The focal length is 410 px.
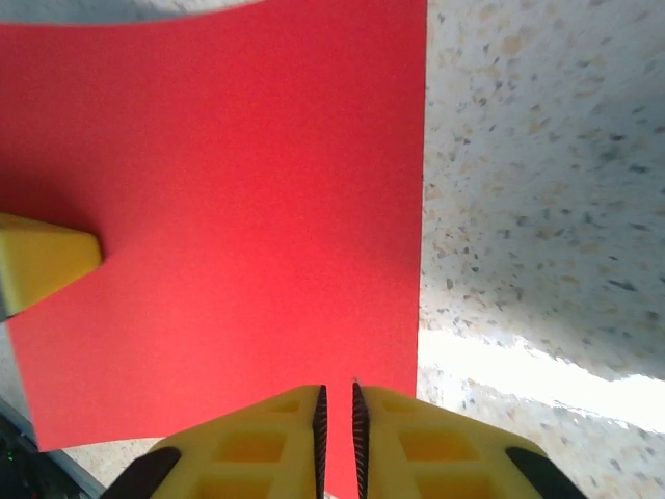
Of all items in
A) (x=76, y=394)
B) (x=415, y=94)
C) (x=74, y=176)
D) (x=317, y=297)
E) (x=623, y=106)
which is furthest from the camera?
(x=76, y=394)

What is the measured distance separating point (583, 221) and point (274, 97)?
101 mm

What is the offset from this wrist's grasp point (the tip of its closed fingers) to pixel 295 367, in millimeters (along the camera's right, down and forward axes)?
(-17, 10, 67)

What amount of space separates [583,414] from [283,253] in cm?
10.5

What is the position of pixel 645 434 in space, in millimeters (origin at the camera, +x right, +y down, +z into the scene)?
(76, 44, 99)

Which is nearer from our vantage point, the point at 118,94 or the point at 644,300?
the point at 644,300

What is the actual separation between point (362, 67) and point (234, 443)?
0.104 metres

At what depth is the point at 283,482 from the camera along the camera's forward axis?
0.180ft

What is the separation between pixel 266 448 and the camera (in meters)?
0.071

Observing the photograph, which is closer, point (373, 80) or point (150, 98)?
point (373, 80)

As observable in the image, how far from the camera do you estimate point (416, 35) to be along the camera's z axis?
0.358 feet

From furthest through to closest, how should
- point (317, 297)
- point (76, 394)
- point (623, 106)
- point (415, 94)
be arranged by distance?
point (76, 394)
point (317, 297)
point (415, 94)
point (623, 106)

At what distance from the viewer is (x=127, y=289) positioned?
178mm

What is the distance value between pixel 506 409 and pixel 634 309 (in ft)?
0.146

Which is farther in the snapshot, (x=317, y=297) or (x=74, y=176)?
(x=74, y=176)

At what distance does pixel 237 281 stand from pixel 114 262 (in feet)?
0.193

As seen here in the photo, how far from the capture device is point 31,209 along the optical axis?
0.176 metres

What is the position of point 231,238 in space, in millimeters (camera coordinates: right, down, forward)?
(-40, -6, 159)

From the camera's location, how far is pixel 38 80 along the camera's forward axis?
0.166m

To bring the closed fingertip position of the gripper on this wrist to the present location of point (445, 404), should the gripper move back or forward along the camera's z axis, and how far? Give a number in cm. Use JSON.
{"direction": "forward", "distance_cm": 3.6}

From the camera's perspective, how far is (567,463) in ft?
0.363

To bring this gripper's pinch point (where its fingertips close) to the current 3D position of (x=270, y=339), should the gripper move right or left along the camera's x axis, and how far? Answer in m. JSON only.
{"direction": "left", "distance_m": 0.027}

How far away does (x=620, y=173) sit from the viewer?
90 millimetres

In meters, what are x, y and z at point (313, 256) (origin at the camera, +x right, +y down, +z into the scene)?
(-0.007, 0.001, 0.145)

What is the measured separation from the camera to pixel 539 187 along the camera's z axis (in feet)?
0.329

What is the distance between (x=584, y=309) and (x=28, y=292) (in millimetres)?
188

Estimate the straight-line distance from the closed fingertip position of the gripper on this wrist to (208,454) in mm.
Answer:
37
